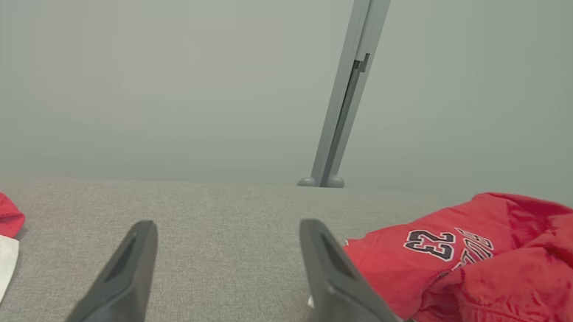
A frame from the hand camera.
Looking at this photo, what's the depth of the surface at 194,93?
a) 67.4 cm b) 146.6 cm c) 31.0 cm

a

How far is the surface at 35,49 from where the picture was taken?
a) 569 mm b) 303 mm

a

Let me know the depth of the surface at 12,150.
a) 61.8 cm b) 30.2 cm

a

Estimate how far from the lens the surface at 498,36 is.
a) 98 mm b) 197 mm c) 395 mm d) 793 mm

d

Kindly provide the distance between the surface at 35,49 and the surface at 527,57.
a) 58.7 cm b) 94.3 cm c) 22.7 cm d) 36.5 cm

b

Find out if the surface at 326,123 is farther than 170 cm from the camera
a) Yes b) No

b

